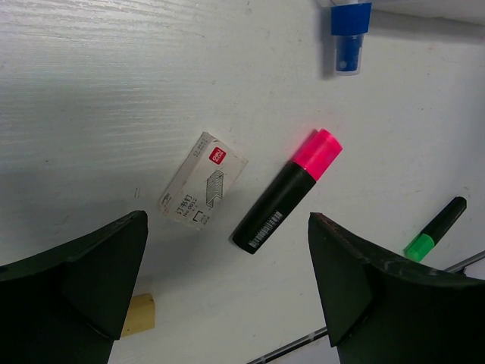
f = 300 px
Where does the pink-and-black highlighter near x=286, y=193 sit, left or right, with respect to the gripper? Right.
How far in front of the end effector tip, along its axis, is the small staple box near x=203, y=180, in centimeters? The small staple box near x=203, y=180: 3.1 centimeters.
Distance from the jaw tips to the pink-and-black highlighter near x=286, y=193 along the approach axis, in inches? I'd say 1.9 inches.
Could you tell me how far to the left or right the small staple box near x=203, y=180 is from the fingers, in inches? 0.6 inches to the left.
